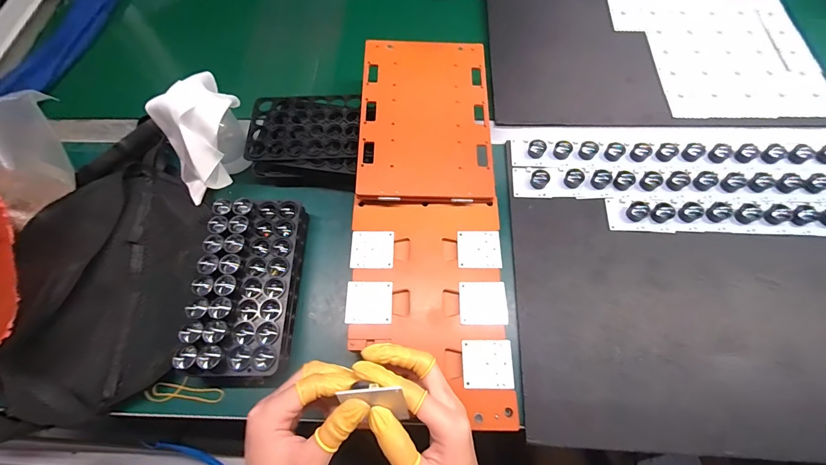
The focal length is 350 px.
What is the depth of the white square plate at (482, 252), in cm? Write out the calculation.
Endpoints: (457, 249), (500, 249)
True size ≈ 4.9 cm
Apparent size = 500 - 457 = 43 px
Distance from the camera = focal length × true size / apparent size = 350 × 4.9 / 43 = 39.9 cm
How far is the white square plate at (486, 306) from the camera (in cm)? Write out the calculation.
Endpoints: (459, 303), (507, 303)
True size ≈ 5.0 cm
Apparent size = 507 - 459 = 48 px
Distance from the camera = focal length × true size / apparent size = 350 × 5.0 / 48 = 36.5 cm
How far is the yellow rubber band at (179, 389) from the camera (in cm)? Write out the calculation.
Endpoints: (143, 392), (225, 394)
True size ≈ 8.7 cm
Apparent size = √((225 - 143)² + (394 - 392)²) = 82 px
Distance from the camera = focal length × true size / apparent size = 350 × 8.7 / 82 = 37.1 cm
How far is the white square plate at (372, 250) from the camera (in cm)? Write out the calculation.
Endpoints: (350, 250), (393, 250)
True size ≈ 4.8 cm
Apparent size = 393 - 350 = 43 px
Distance from the camera = focal length × true size / apparent size = 350 × 4.8 / 43 = 39.1 cm
